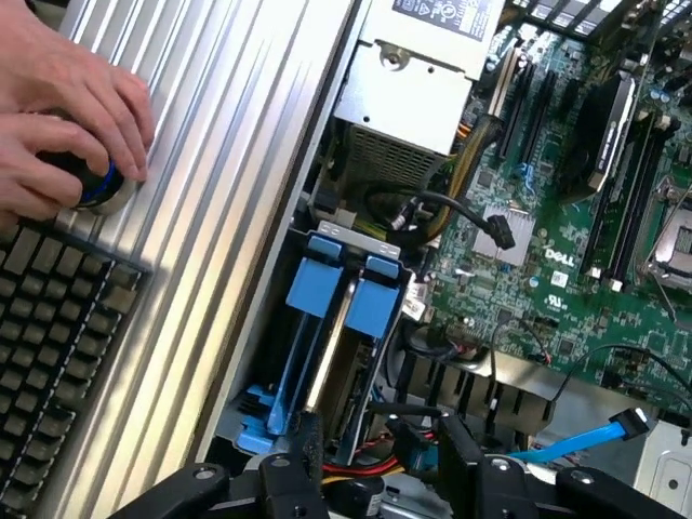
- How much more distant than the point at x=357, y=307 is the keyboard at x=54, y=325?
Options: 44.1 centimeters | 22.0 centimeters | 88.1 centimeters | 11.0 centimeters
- 11.0 centimeters
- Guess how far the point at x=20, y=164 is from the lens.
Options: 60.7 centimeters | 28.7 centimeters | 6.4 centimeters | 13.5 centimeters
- 28.7 centimeters
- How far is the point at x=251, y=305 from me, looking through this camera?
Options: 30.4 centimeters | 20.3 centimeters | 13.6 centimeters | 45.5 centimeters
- 20.3 centimeters
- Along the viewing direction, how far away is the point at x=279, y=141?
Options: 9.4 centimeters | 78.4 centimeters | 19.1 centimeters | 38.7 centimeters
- 38.7 centimeters
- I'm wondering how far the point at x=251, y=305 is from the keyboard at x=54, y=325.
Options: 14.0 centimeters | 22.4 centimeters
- 22.4 centimeters
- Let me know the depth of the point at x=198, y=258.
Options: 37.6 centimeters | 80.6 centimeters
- 37.6 centimeters
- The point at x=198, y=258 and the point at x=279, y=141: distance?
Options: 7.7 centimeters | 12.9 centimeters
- 12.9 centimeters
